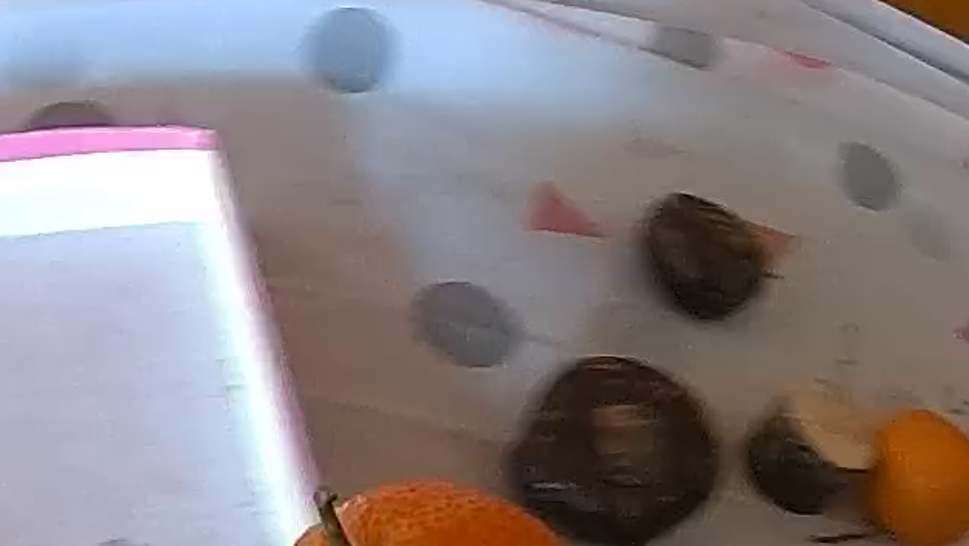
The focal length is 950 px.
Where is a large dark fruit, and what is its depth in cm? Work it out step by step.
Position in the image: (612, 457)
Opposite edges: (539, 400), (693, 510)
Size in the image = √((693 - 539)² + (510 - 400)²) = 189 px
True size ≈ 4.5 cm
Depth = focal length · true size / size in the image = 950 · 4.5 / 189 = 22.6 cm
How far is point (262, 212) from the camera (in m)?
0.27
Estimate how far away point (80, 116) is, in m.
0.28
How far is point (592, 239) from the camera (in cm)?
29.6
